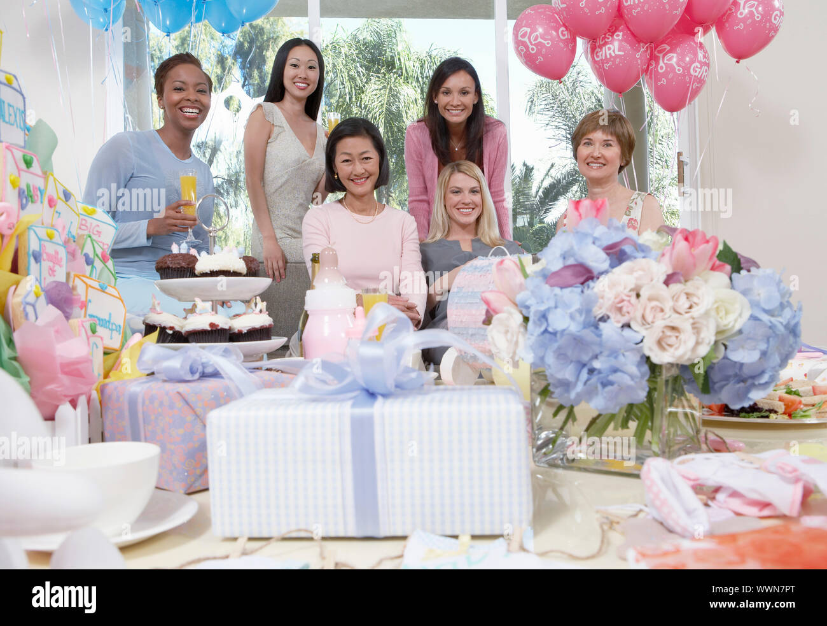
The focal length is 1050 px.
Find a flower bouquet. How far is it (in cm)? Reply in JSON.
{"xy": [641, 330], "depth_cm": 109.5}
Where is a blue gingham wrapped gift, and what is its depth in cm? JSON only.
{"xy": [371, 447], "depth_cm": 103.6}
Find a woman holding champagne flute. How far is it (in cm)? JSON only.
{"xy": [156, 181], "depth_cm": 331.9}
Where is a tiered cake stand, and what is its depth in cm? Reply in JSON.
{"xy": [222, 291], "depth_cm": 176.3}
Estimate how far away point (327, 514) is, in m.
1.048
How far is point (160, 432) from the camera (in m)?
1.206
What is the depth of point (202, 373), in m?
1.270
